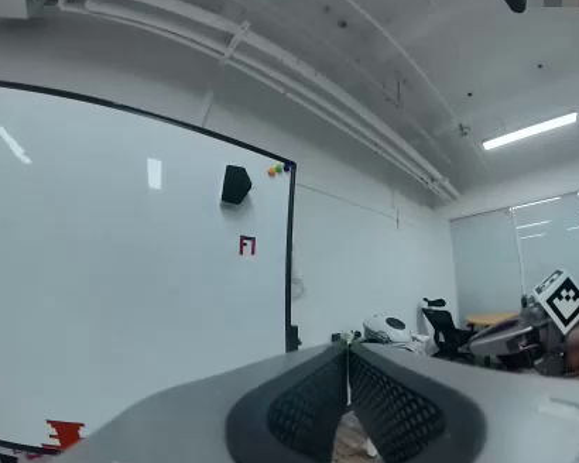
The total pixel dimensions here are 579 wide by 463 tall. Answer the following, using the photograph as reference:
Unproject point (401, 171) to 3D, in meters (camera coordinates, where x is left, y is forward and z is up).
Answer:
(-1.692, 2.913, 0.957)

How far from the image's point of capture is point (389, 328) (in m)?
1.47

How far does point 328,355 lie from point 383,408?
0.115 ft

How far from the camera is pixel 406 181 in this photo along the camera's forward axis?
2.92m

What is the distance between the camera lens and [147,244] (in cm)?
50.7

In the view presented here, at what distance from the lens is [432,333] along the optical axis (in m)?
2.48

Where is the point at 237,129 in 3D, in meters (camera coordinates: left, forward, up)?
(0.455, 1.736, 0.853)

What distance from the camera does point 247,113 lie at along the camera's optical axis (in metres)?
1.81

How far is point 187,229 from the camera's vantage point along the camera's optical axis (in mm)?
564

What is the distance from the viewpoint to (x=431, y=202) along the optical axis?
324.7 centimetres

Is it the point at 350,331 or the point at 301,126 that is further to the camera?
the point at 301,126

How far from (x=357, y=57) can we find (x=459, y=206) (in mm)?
2769

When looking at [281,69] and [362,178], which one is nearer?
[281,69]

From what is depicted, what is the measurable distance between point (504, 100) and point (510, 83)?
1.052ft

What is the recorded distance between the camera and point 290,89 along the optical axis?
155.6cm

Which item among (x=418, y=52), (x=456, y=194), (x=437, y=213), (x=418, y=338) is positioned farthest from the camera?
(x=437, y=213)

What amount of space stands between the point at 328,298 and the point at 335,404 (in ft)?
6.00

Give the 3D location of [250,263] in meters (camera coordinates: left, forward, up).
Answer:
(0.116, 0.638, -0.093)

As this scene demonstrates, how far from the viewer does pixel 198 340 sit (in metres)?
0.52

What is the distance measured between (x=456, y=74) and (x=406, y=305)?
302.1 cm

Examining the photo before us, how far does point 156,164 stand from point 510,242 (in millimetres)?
3813

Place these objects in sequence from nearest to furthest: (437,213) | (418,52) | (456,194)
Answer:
(418,52) → (456,194) → (437,213)

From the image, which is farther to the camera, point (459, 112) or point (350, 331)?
point (459, 112)
